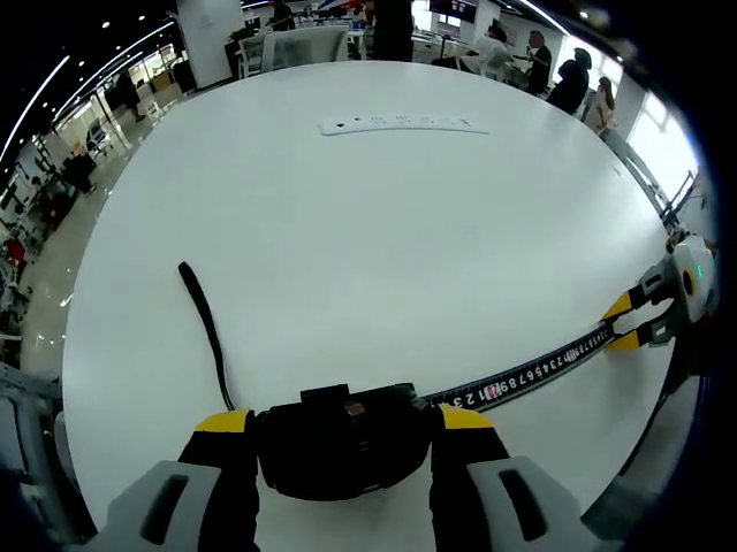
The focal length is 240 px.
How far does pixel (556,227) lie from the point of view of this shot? around 22.4 centimetres
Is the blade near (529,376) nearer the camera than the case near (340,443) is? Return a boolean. false
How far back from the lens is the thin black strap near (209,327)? around 16.9 centimetres
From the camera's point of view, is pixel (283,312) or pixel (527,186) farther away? pixel (527,186)
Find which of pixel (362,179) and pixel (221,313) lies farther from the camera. pixel (362,179)
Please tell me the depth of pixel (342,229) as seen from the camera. around 21.1 centimetres
